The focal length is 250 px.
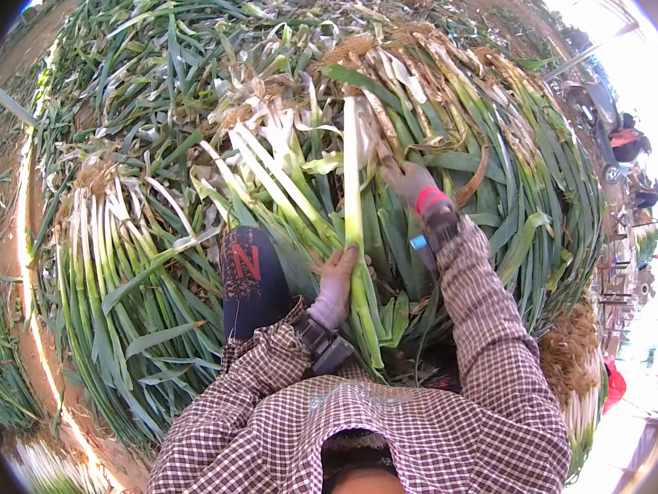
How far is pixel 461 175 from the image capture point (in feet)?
1.62

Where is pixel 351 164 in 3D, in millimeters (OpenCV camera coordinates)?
(43, -159, 473)

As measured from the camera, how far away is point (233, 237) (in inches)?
14.14

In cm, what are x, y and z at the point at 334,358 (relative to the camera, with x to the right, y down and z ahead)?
(0.8, 17.1, 36.2)

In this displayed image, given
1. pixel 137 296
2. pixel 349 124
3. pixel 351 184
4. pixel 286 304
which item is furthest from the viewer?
pixel 137 296

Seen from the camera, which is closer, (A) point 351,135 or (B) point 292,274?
(A) point 351,135

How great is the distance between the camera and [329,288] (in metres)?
0.39

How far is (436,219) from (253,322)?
0.33 metres

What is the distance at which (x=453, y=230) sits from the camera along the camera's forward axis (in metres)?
0.35

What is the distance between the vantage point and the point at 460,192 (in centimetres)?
48.7

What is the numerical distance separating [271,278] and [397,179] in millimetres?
268

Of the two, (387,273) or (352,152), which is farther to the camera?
(387,273)

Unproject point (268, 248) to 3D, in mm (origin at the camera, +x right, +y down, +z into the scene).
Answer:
(-94, 3, 386)

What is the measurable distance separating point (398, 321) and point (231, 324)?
311mm

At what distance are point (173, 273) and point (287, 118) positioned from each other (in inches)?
23.63

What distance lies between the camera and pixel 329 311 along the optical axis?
377 mm

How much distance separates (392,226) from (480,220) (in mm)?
196

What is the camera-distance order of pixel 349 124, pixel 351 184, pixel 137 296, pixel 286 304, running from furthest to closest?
pixel 137 296 → pixel 349 124 → pixel 351 184 → pixel 286 304

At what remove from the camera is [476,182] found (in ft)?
1.49

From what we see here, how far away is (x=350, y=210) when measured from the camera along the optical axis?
44.5 cm

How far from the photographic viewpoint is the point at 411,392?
11.48 inches

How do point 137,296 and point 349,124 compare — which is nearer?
point 349,124

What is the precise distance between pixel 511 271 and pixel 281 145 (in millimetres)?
652
